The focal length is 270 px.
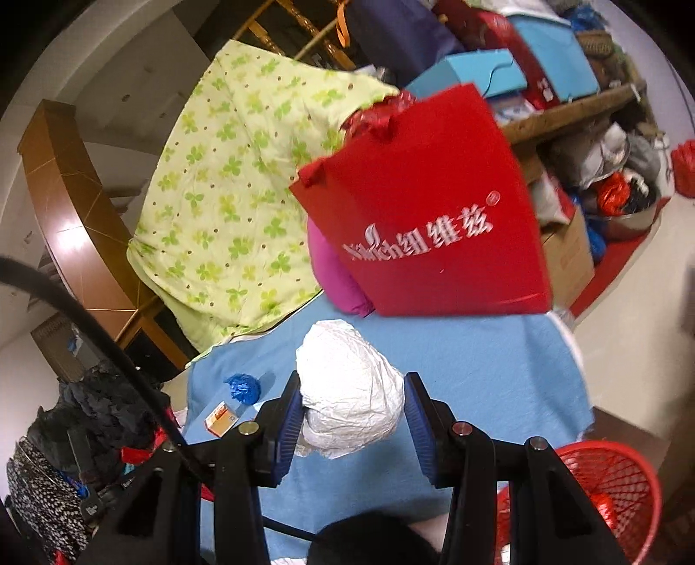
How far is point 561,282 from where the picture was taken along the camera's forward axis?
65.7 cm

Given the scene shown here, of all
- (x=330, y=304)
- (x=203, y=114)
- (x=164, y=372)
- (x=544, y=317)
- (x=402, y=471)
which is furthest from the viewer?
(x=164, y=372)

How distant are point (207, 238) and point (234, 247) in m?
0.152

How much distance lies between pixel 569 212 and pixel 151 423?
5.114 ft

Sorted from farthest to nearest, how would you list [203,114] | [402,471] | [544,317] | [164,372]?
[164,372] → [203,114] → [544,317] → [402,471]

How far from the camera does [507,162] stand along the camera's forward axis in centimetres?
22.0

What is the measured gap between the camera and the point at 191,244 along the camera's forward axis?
1102mm

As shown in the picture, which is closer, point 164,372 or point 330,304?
point 330,304

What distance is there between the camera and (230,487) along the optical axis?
49mm

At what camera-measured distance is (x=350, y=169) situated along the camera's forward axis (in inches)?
11.56

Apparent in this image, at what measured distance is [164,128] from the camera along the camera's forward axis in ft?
7.223

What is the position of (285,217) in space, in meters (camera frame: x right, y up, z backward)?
(-0.292, 0.397, -1.110)

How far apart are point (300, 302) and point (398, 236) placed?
751 millimetres

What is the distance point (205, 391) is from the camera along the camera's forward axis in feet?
2.692

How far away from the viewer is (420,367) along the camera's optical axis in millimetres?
394

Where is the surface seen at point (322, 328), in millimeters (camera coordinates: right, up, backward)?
(-14, -10, -123)

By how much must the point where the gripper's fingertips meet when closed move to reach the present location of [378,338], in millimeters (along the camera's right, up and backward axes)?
(52, -26, -390)

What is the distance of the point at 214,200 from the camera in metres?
1.059

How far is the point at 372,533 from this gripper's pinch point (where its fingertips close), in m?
0.208

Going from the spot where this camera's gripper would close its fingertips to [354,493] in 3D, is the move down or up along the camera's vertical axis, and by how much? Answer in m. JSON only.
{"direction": "down", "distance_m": 0.199}

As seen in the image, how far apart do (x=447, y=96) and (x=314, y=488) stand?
501mm

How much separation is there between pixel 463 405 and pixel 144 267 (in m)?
1.452

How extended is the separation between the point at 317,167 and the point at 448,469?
338mm

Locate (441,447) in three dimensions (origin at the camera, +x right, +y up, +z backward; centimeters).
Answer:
(2.7, -4.2, -6.8)

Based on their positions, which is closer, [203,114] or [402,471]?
[402,471]

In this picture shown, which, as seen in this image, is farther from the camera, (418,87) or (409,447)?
(418,87)

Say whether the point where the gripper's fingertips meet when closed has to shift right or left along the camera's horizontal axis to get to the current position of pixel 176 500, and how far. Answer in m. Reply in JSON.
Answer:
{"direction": "left", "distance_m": 0.045}
